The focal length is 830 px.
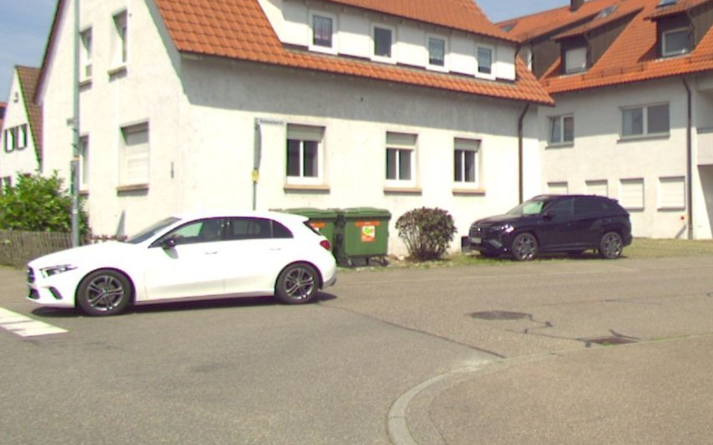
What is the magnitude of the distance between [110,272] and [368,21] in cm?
1089

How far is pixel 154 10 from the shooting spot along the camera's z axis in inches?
740

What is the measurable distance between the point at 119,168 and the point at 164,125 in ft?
9.08

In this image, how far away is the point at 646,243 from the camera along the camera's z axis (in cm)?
2938

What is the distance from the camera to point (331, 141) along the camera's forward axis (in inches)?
788

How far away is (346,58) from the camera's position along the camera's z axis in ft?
67.2

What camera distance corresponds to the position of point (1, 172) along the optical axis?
51885 millimetres

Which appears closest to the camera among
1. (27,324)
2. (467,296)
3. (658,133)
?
(27,324)

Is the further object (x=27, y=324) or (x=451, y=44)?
(x=451, y=44)

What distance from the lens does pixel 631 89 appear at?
31490mm

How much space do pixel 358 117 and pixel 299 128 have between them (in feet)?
5.19

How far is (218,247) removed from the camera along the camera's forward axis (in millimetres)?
12576

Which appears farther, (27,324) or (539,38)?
(539,38)

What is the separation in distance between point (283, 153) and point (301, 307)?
712cm

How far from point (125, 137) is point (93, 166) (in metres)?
1.69

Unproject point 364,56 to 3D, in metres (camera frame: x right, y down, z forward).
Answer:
(0.21, -4.01, 20.72)

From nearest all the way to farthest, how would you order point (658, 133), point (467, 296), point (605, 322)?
point (605, 322) → point (467, 296) → point (658, 133)

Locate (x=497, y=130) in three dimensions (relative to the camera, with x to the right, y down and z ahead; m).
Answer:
(4.03, -2.54, 23.34)

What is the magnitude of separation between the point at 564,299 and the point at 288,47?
928 cm

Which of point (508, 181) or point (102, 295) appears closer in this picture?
point (102, 295)

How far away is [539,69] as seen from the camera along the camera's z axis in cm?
3622

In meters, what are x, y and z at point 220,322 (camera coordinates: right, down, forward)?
(-1.71, 1.26, 11.26)

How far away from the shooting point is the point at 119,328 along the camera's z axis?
35.7ft
